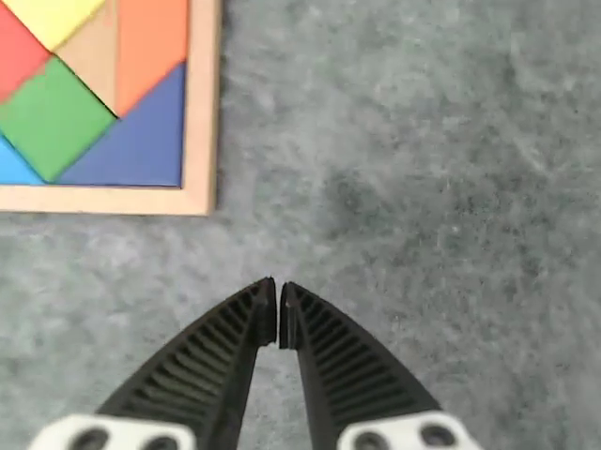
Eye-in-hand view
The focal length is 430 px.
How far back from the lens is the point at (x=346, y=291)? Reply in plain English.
Roughly 16.2 cm from the viewpoint.

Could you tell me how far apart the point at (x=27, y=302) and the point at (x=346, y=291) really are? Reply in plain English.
About 12.5 cm, straight-line.

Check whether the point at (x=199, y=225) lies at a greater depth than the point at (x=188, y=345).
yes

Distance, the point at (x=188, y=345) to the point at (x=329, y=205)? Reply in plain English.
Straight line: 8.4 cm.

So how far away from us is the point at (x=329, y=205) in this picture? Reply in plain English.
The point at (x=329, y=205) sits about 16.3 cm away.

